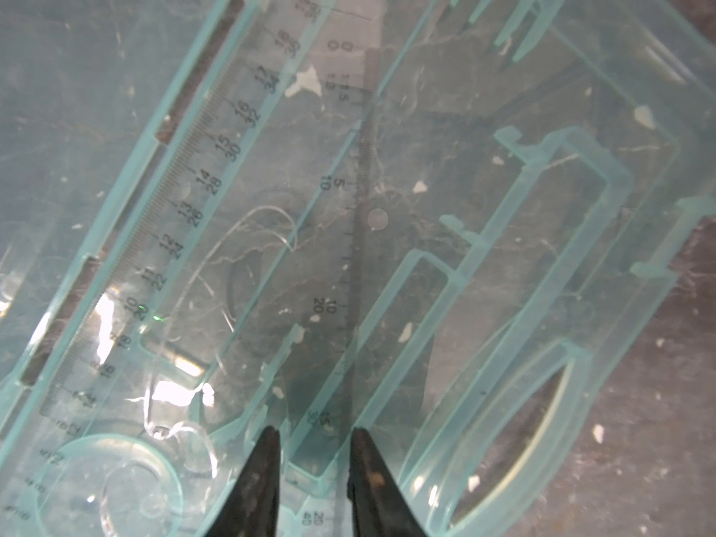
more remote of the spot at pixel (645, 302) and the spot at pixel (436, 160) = spot at pixel (645, 302)
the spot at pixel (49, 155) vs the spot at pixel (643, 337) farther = spot at pixel (643, 337)
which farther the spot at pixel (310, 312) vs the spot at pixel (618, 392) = spot at pixel (618, 392)
